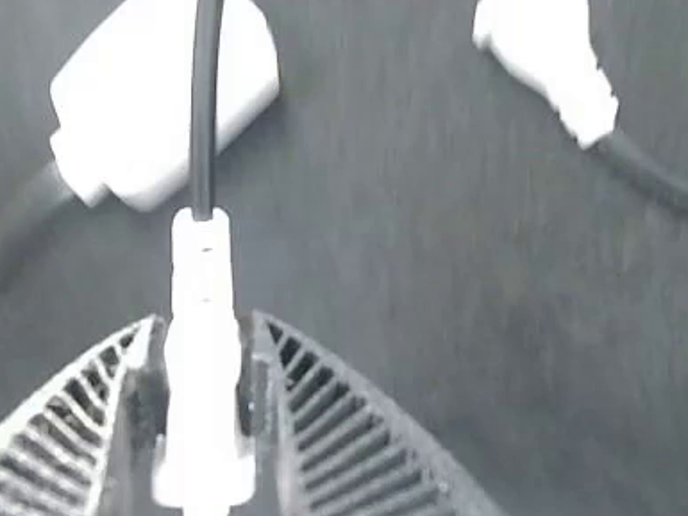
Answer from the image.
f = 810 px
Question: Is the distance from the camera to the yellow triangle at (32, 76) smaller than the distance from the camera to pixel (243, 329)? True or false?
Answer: no yellow triangle visible

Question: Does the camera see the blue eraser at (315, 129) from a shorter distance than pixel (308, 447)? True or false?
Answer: not in this picture

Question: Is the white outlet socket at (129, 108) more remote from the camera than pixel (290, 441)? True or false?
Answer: true

